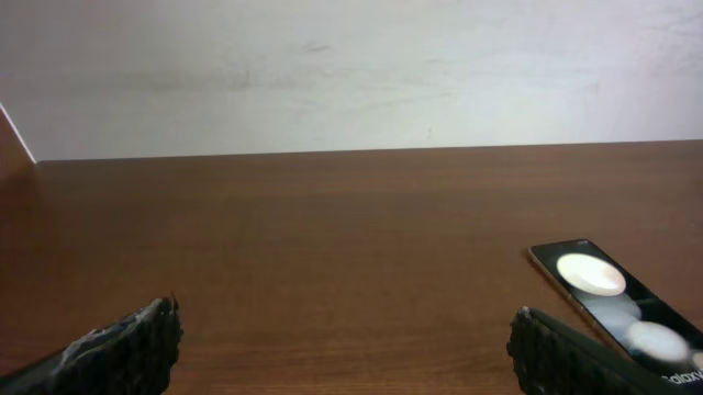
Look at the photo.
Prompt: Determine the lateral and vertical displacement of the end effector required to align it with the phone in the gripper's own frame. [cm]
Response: 23.5 right; 14.4 down

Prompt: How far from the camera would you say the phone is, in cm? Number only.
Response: 28.0

